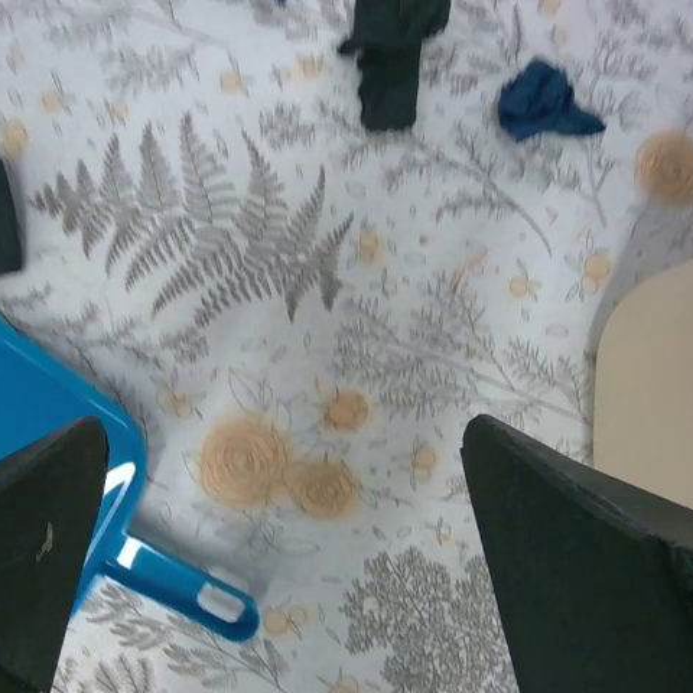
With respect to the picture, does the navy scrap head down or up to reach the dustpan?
down
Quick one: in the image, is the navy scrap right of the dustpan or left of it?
right
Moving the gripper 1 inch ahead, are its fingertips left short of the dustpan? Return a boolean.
true
